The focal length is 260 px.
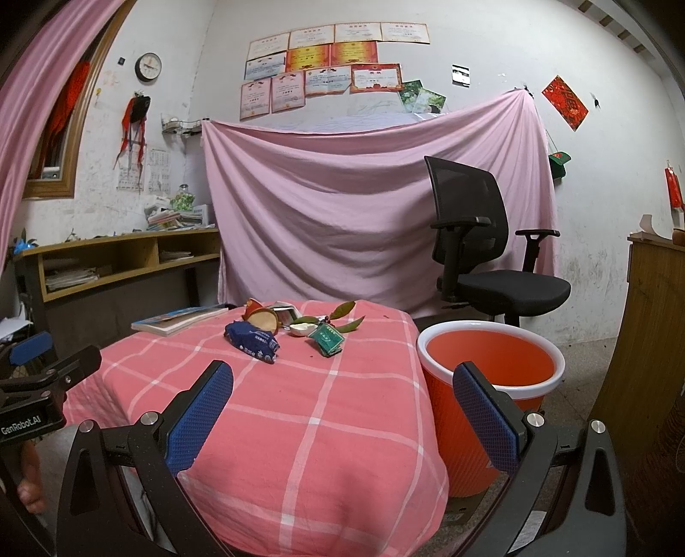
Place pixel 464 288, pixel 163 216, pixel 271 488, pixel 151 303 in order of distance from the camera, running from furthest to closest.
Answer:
pixel 151 303 > pixel 163 216 > pixel 464 288 > pixel 271 488

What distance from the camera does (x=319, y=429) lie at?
0.20 meters

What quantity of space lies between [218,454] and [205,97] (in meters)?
1.88

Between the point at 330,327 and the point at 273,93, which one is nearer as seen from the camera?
the point at 330,327

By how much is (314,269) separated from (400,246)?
41.5cm

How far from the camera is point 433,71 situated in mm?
1009

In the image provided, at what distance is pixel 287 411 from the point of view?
0.23 m

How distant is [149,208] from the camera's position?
106.8 cm

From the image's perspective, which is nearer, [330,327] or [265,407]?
[265,407]

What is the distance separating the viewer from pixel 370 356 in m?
0.35

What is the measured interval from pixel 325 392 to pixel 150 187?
56.84 inches

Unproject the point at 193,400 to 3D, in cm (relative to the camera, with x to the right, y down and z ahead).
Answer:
(-5.0, 3.9, 7.4)

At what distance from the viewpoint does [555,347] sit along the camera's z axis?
34.5 centimetres

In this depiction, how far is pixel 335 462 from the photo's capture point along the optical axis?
169 millimetres

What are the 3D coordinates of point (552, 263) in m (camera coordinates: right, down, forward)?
(1.058, -0.112, 0.994)

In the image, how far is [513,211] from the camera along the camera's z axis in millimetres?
1055

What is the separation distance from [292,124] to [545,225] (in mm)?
1424
